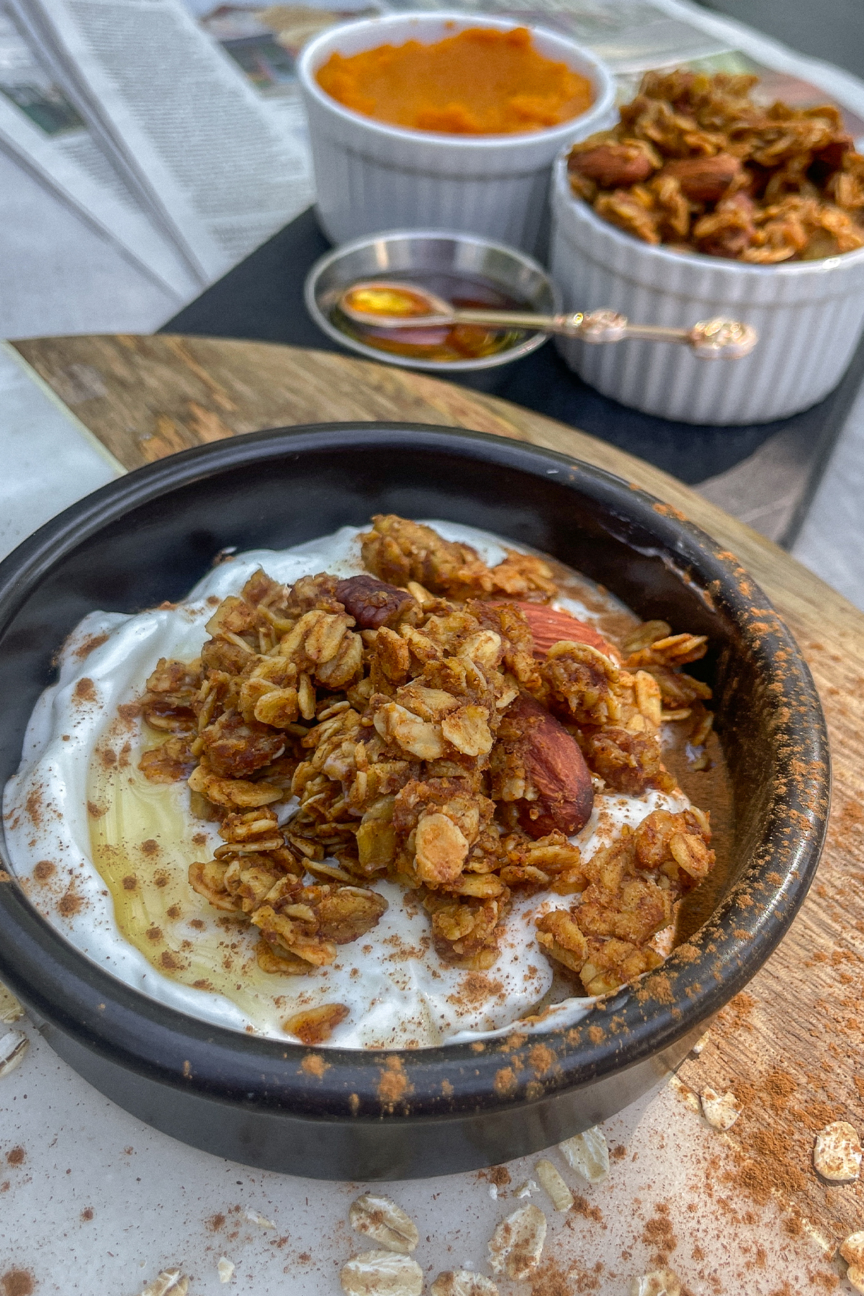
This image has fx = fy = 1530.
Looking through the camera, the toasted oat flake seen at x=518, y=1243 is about 23.9 centimetres away.
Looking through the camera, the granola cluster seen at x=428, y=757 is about 24.2 centimetres away.
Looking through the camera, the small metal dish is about 41.1 centimetres away.
